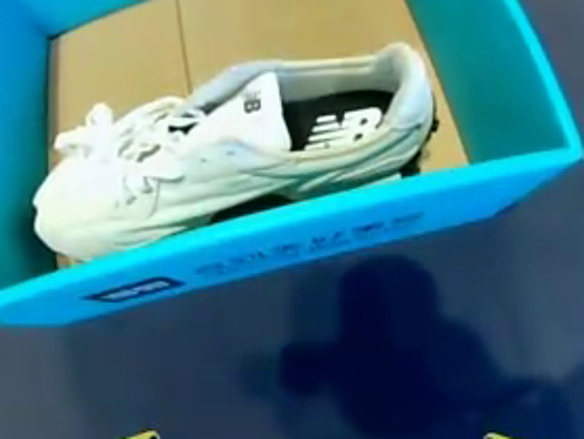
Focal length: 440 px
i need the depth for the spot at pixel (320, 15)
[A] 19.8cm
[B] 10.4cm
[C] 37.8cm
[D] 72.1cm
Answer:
[C]
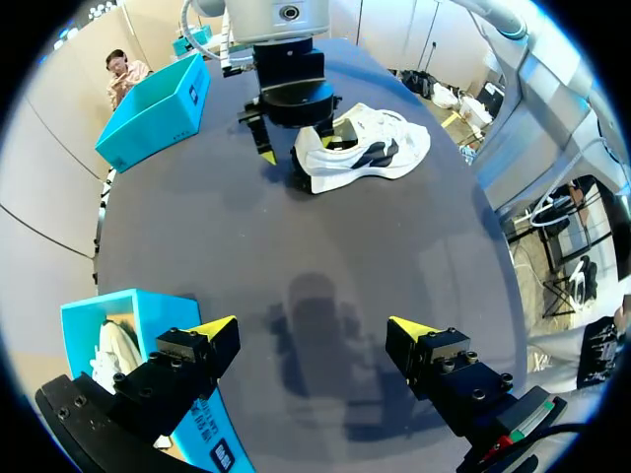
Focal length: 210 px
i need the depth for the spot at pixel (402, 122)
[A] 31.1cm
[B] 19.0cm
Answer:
[A]
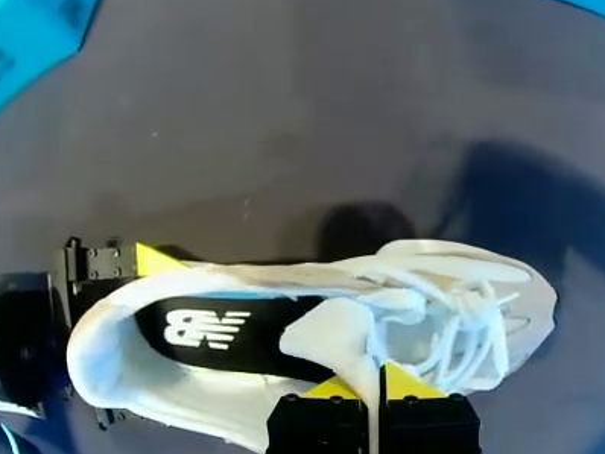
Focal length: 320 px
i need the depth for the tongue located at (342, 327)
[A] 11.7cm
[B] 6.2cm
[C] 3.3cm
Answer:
[A]
